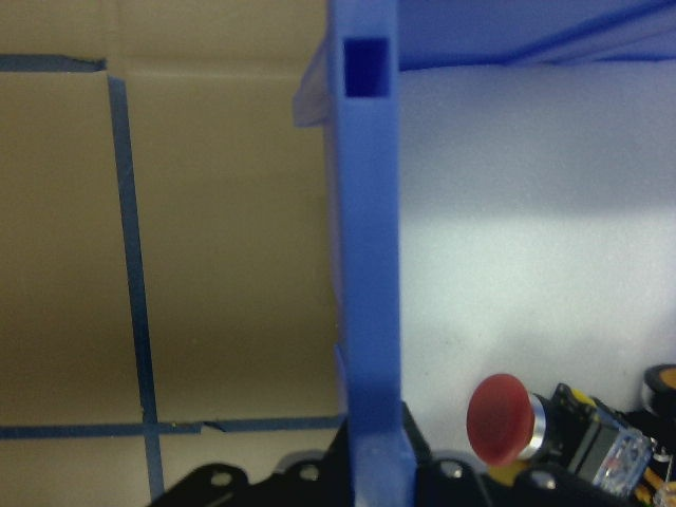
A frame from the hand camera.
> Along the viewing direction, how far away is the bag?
This photo doesn't show any bag.
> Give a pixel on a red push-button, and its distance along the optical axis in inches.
[501, 419], 11.2 in
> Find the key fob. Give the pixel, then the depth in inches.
I don't see any key fob in this image.
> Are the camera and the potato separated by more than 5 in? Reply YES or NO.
I can't find the potato in this picture.
